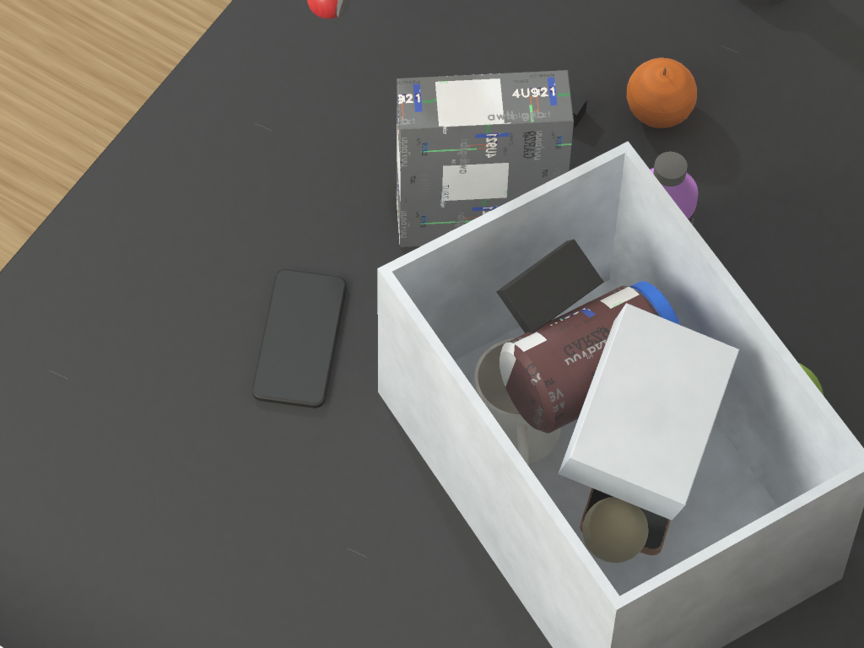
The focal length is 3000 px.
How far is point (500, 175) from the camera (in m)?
2.780
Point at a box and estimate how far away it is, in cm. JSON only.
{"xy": [550, 286], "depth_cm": 263.2}
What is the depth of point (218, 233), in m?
2.882
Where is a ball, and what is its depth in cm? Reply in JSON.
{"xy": [615, 530], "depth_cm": 255.9}
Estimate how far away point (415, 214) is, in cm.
282.8
